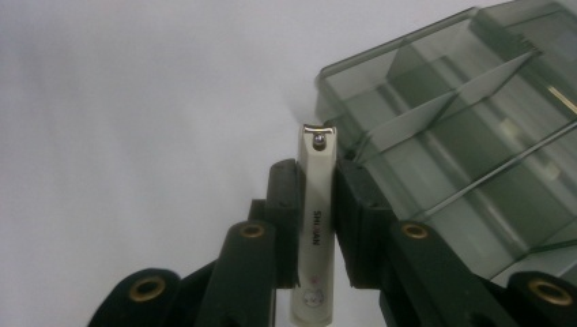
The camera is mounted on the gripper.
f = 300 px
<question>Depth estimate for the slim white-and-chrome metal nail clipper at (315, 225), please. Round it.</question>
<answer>0.09 m</answer>
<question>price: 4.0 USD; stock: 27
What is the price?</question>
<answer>4.0 USD</answer>
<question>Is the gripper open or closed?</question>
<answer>Closed on an object</answer>
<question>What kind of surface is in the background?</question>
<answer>A plain whitish surface</answer>
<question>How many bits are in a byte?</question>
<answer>Eight</answer>
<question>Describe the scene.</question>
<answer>A dark two-fingered gripper holds a white nail clipper with a shiny metal end and lettering on its side. To the right is a clear plastic box divided into compartments. Both are seen against a plain, pale surface.</answer>
